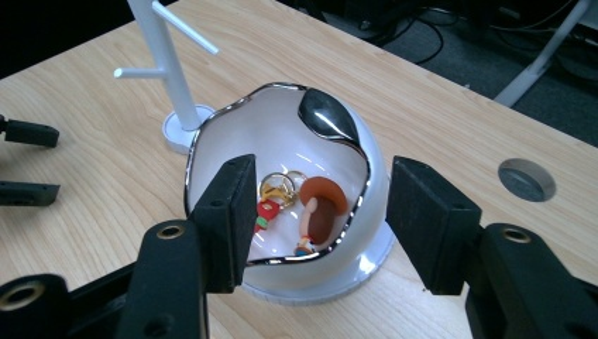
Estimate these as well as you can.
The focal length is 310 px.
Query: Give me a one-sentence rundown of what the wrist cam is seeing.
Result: Black gripper fingers are over a light wood table, around a glossy white bowl-like container with a silver rim that holds small keychain figures, with a white pegged stand behind it.
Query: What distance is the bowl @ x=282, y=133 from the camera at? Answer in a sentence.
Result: The camera sees the bowl @ x=282, y=133 at a depth of 24.1 centimeters.
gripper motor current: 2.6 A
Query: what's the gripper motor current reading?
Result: The gripper motor current is 2.6 A.
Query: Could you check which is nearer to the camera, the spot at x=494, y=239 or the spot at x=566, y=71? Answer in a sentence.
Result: Of the spot at x=494, y=239 and the spot at x=566, y=71, the camera is closer to the spot at x=494, y=239.
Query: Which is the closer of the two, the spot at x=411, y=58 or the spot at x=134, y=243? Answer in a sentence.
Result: Between the spot at x=411, y=58 and the spot at x=134, y=243, the one closer to the camera is the spot at x=134, y=243.
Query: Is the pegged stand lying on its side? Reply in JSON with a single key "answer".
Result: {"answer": "no"}
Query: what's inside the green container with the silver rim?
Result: It's white, not green; small keychain figures.
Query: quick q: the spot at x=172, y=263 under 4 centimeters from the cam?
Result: Nope
